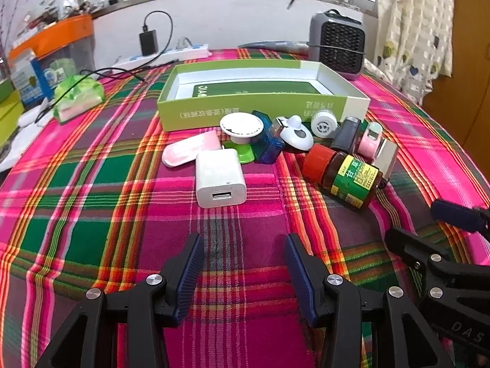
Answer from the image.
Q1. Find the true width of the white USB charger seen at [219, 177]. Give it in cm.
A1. 3.1 centimeters.

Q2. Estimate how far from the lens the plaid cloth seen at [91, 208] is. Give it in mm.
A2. 141 millimeters.

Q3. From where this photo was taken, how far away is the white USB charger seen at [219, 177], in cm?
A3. 13.8 centimeters.

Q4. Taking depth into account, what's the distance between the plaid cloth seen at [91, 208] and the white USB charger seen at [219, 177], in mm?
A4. 112 millimeters.

